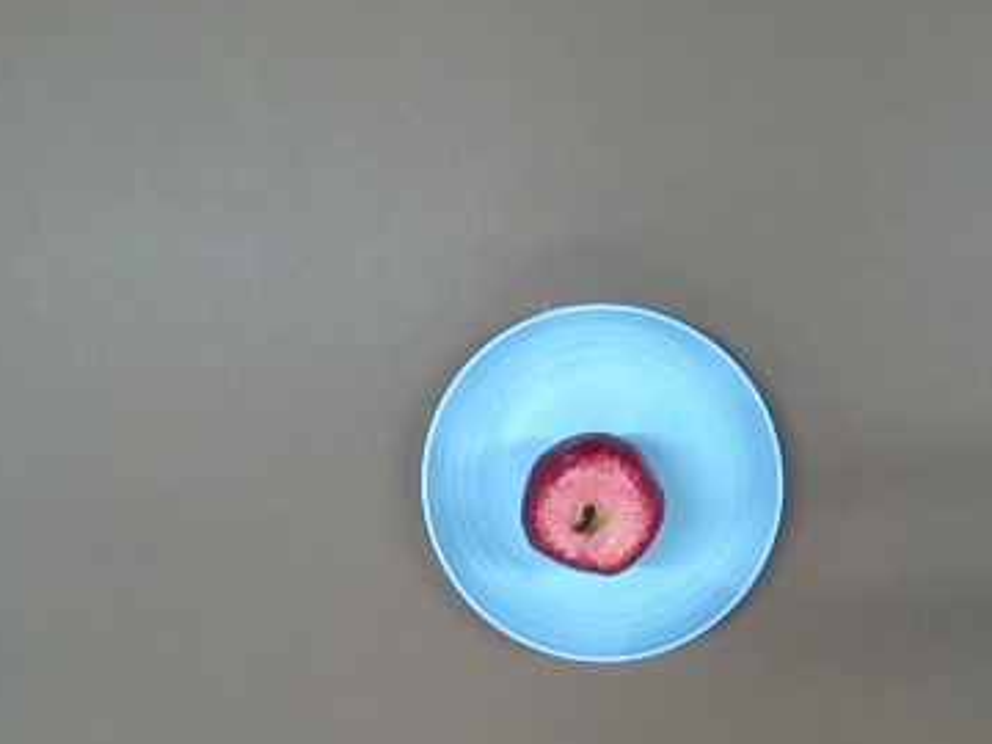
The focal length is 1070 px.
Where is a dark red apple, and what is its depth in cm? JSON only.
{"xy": [593, 500], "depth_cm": 53.0}
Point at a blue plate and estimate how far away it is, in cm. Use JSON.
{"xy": [626, 373], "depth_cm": 59.3}
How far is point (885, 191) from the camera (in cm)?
58.1
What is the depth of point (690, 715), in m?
0.635
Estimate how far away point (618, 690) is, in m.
0.634
